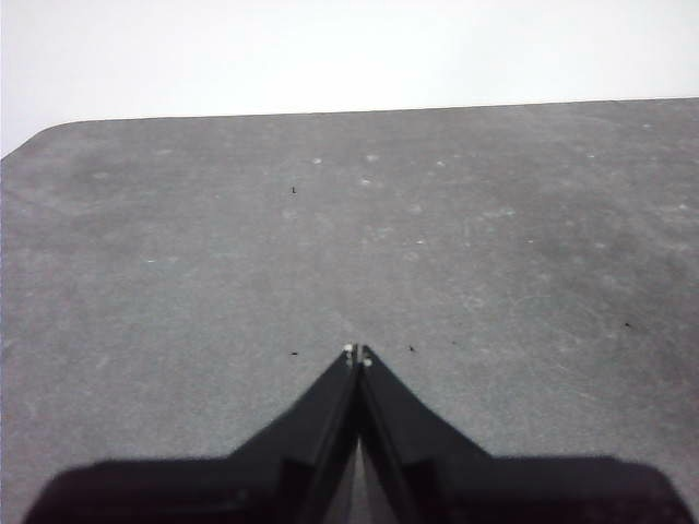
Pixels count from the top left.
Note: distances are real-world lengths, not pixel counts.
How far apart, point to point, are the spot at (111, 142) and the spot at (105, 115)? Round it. ~4 inches
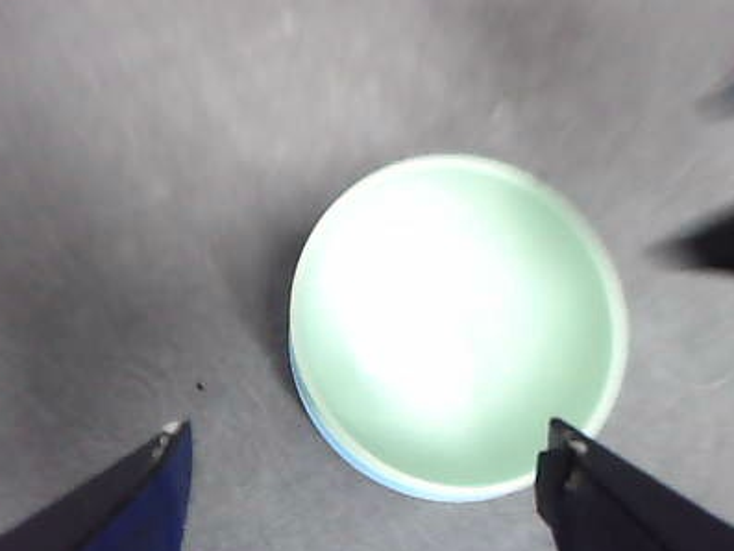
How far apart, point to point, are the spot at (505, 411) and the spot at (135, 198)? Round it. ~8 inches
